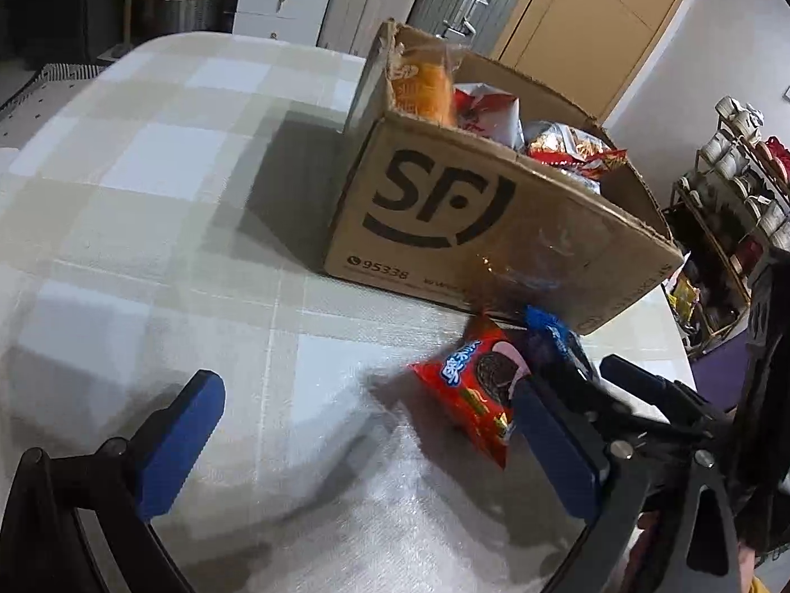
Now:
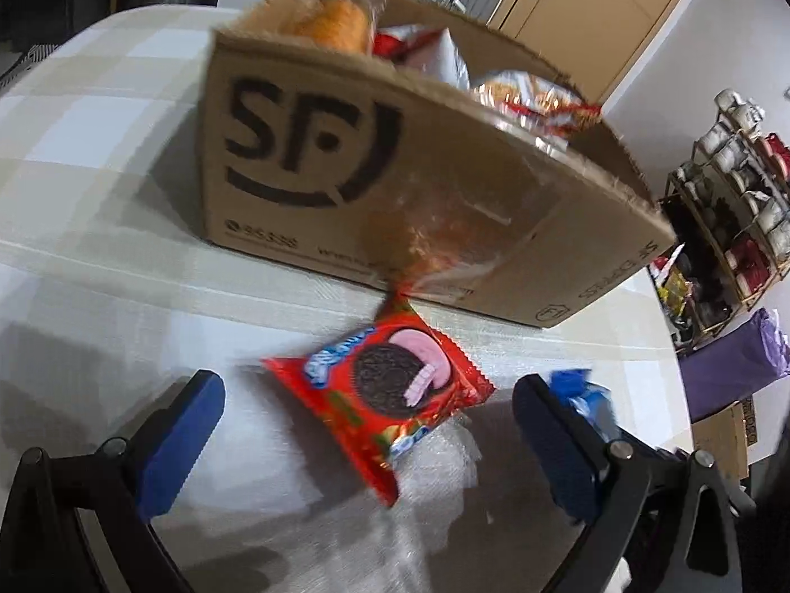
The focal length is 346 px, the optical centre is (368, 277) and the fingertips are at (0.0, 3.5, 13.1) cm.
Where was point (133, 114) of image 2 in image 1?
[213, 147]
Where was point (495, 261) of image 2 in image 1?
[555, 285]
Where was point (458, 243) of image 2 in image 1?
[531, 273]
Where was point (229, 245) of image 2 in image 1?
[342, 276]
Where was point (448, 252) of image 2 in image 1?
[522, 280]
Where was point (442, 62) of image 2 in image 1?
[510, 123]
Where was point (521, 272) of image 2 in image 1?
[572, 293]
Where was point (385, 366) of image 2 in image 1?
[494, 368]
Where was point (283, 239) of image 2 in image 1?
[397, 271]
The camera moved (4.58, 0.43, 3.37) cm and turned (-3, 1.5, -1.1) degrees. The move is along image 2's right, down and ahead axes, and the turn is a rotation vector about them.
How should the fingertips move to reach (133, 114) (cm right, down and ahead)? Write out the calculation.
Match in image 1: (213, 147)
Lens distortion: too large to triangulate
Depth by eye ≈ 17.7 cm
Right of the camera ≈ -16.1 cm
Down from the camera ≈ -11.1 cm
Offset = (right, down, depth) − fingertips = (-16.1, -11.1, 17.7) − (0.0, 3.5, 13.1) = (-16.1, -14.6, 4.6) cm
Between the fingers? no
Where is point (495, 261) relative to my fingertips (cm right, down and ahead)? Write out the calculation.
Match in image 1: (555, 285)
Lens distortion: too large to triangulate
Depth by eye ≈ 13.4 cm
Right of the camera ≈ 5.2 cm
Down from the camera ≈ -0.7 cm
Offset = (right, down, depth) − fingertips = (5.2, -0.7, 13.4) − (0.0, 3.5, 13.1) = (5.2, -4.2, 0.3) cm
Between the fingers? no
